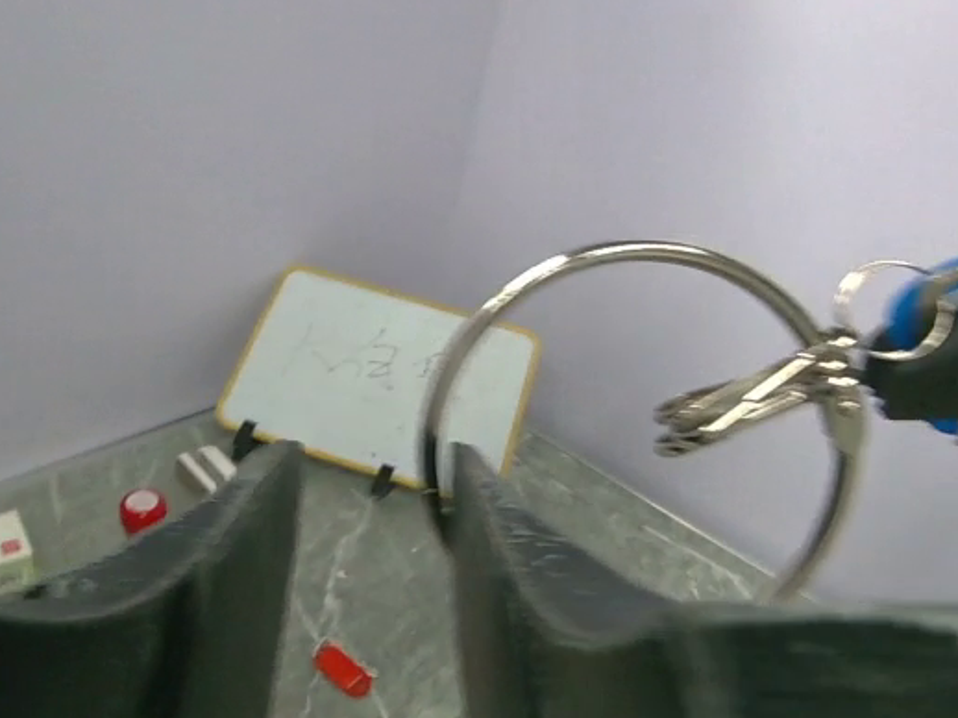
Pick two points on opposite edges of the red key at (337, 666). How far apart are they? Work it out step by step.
Real span ≈ 5.0 cm
Endpoints: (317, 650), (369, 692)
Apparent span = √((369 - 317)² + (692 - 650)²) = 67 px
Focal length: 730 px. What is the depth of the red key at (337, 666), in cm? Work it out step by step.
Distance = focal length · real span / apparent span = 730 · 5.0 / 67 = 54.5 cm
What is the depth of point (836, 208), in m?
0.650
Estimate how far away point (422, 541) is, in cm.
67.6
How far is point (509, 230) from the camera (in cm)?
89.5
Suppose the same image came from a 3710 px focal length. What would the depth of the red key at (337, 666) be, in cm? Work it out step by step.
Distance = focal length · real span / apparent span = 3710 · 5.0 / 67 = 276.9 cm
